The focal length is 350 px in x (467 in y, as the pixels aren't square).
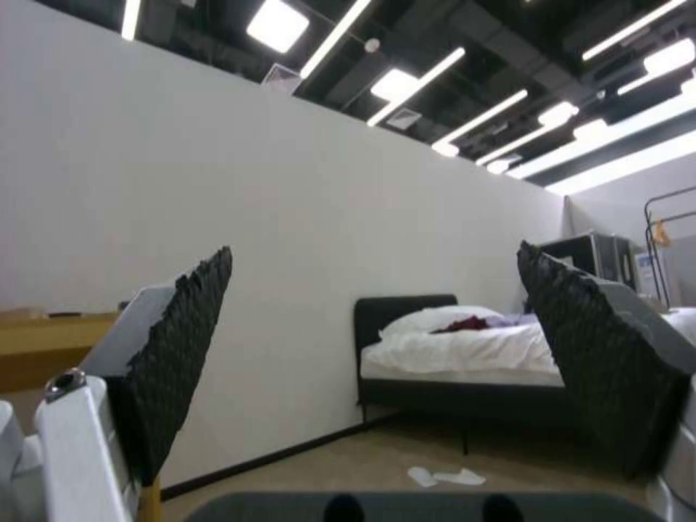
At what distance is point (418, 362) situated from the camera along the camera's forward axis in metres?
2.351

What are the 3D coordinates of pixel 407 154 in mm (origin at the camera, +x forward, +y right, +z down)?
(3508, 585, -797)

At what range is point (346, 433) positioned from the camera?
9.037 ft

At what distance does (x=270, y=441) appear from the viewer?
7.917 feet

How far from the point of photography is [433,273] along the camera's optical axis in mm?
3523

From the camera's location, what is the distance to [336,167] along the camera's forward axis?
2962 millimetres

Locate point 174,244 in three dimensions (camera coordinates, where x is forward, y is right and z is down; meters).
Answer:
(2.168, -1.072, -0.080)

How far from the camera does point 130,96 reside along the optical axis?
6.951ft

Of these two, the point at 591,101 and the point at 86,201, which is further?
the point at 591,101

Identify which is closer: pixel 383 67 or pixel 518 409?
pixel 518 409

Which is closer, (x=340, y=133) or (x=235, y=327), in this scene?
(x=235, y=327)

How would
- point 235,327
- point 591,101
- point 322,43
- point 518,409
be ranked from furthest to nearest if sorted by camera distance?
1. point 591,101
2. point 322,43
3. point 235,327
4. point 518,409

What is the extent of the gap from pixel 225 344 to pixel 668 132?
661.8 centimetres

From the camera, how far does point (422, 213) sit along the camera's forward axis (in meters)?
3.509

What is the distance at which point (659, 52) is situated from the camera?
17.366 ft

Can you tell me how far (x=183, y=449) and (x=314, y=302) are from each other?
3.691 ft

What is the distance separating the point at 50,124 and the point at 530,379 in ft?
8.796

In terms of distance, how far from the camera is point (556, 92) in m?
5.753

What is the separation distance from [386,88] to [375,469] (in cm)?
438.4

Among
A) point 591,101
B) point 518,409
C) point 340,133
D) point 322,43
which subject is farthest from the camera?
point 591,101

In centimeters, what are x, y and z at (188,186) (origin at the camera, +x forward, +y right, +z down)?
(225.5, -102.2, -36.1)

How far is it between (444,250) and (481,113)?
3.513 m

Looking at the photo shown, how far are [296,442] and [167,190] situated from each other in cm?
153.6
